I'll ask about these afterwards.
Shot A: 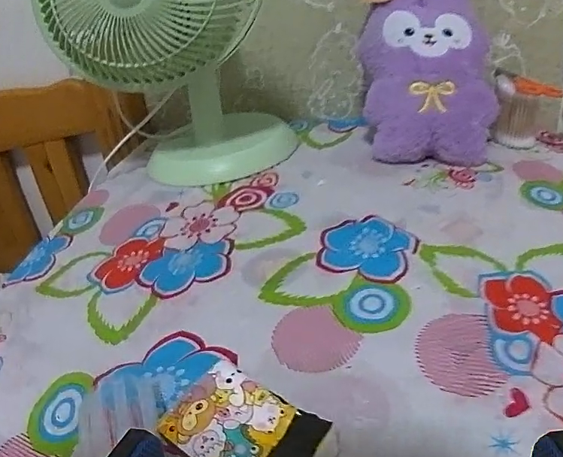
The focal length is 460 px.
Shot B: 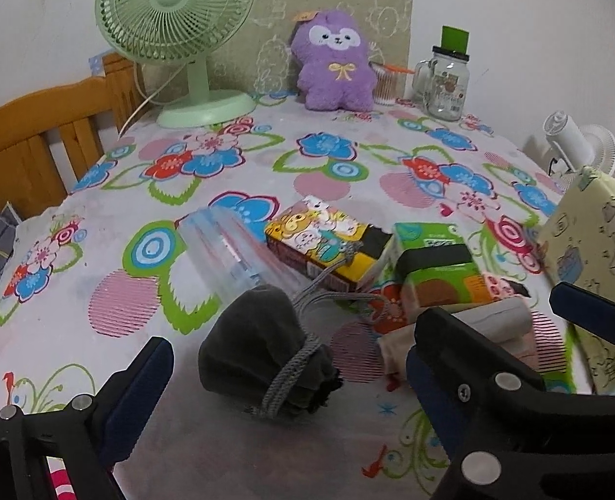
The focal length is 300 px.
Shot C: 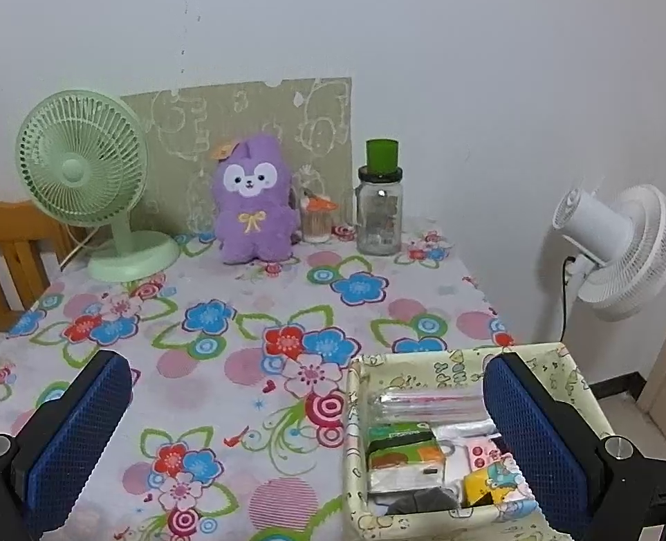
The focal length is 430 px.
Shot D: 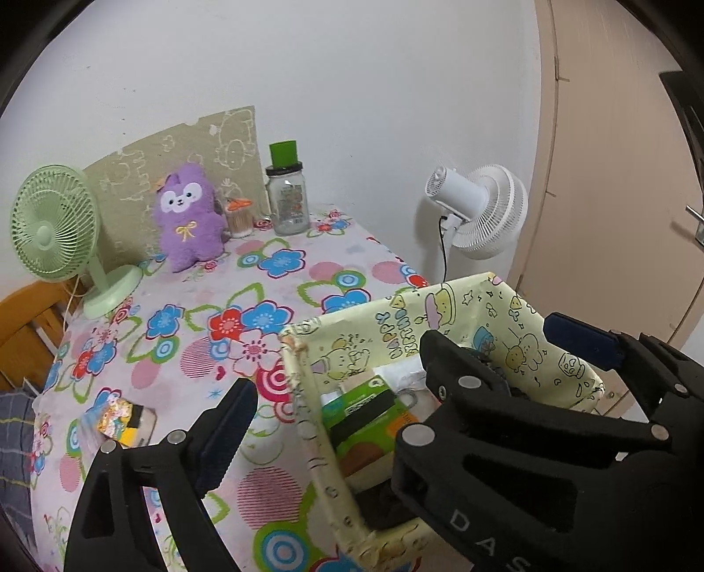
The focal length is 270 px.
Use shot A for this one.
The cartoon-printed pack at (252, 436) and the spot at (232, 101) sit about 50.5 cm from each other.
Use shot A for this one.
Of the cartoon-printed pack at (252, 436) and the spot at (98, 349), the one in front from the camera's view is the cartoon-printed pack at (252, 436).
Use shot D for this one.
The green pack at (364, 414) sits 16.5 cm from the camera.
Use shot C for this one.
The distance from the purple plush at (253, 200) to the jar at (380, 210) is 20.6 cm.
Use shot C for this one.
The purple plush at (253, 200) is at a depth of 67.9 cm.
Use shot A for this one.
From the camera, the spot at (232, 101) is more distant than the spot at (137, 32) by 26.1 cm.
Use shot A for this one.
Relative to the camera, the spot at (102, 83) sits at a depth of 40.7 cm.
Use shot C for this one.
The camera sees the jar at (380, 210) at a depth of 67.9 cm.
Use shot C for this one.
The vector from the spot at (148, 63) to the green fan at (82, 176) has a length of 27.9 cm.
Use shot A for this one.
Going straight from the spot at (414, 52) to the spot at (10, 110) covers 60.5 cm.
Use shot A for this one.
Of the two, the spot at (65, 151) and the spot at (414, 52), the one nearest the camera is the spot at (414, 52).
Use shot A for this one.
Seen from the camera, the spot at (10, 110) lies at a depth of 64.3 cm.
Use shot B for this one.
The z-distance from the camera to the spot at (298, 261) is 19.0 cm.
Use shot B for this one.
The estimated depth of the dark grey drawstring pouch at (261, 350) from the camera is 11.4 cm.
